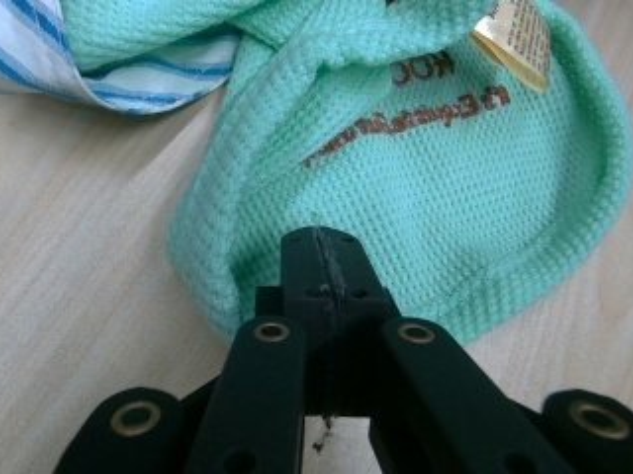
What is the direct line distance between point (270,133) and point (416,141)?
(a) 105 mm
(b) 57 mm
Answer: b
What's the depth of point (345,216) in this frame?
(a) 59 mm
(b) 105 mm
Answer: b
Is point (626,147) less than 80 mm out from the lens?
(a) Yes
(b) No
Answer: b
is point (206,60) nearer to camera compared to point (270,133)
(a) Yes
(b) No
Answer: b
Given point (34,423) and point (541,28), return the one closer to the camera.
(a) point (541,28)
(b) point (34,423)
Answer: b
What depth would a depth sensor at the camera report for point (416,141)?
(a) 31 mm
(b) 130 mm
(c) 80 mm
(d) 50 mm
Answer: b
